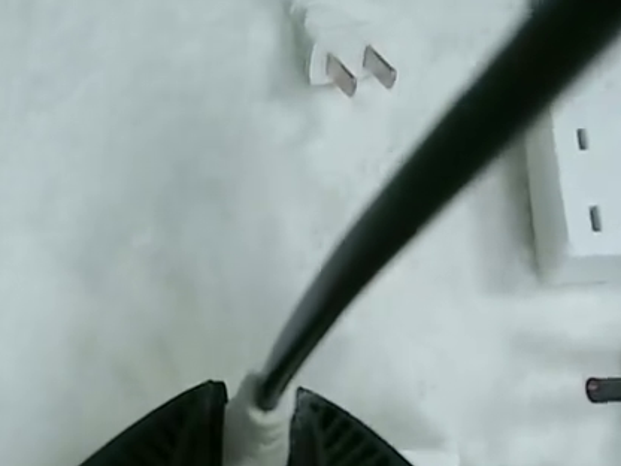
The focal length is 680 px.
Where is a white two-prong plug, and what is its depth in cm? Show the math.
Pixel: (341, 57)
Opposite edges: (305, 65), (356, 24)
Apparent span = √((356 - 305)² + (65 - 24)²) = 65 px
Real span ≈ 2.1 cm
Distance = focal length · real span / apparent span = 680 · 2.1 / 65 = 22.0 cm
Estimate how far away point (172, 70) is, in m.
0.231
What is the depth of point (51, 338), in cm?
19.8
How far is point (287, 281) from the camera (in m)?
0.192
